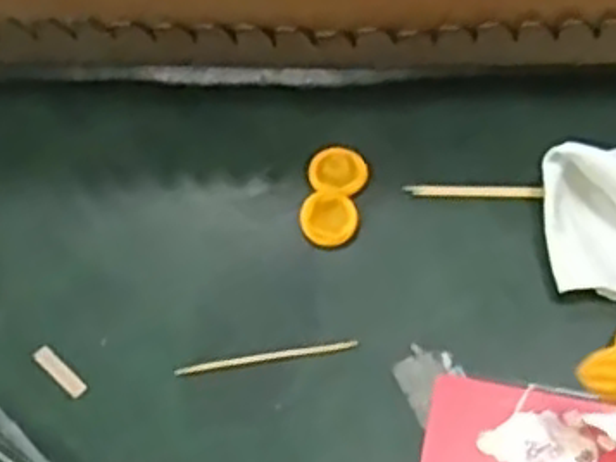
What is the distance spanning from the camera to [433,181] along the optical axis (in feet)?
1.20

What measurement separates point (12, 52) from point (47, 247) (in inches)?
2.85

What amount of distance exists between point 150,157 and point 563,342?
0.17 metres

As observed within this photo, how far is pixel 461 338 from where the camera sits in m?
0.34

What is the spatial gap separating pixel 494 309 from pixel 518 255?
0.072 ft

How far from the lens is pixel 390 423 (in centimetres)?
33.0

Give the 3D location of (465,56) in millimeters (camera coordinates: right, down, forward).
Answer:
(57, -63, 353)

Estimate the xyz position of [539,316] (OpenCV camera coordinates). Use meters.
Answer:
(0.081, 0.030, 0.342)

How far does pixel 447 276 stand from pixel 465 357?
0.03 meters

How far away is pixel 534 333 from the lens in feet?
1.11

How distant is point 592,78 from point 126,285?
0.19m

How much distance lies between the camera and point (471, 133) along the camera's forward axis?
0.37m

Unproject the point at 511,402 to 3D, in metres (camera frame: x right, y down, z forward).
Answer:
(0.069, 0.057, 0.330)

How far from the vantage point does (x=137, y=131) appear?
386 mm

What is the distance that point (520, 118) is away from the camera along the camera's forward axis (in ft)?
1.22

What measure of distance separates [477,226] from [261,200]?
0.261 feet

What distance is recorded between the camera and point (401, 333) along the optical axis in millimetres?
344

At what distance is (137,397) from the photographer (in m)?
0.34
